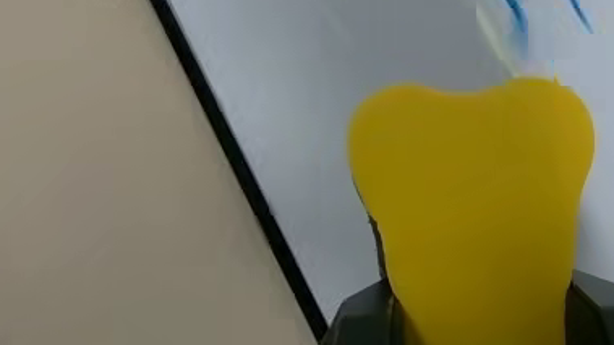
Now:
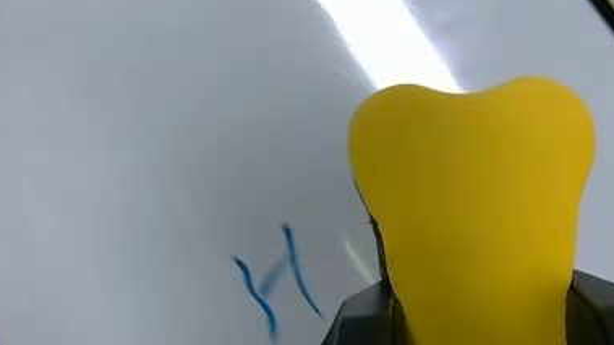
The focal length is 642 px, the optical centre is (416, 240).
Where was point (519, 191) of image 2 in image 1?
moved
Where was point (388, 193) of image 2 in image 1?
moved
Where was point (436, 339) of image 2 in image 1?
moved
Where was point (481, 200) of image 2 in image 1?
moved
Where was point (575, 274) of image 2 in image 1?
on the gripper
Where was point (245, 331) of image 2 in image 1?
hidden
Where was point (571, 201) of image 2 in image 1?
moved
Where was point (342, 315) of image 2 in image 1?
on the gripper
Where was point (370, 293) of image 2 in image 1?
on the gripper
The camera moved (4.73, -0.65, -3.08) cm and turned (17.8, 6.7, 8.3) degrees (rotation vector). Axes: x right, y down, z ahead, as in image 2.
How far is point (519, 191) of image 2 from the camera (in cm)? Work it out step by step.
Same point in image 1: it moved, so can't triangulate
Estimated depth ≈ 9.3 cm
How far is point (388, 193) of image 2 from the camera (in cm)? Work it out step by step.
Same point in image 1: it moved, so can't triangulate
Estimated depth ≈ 9.3 cm
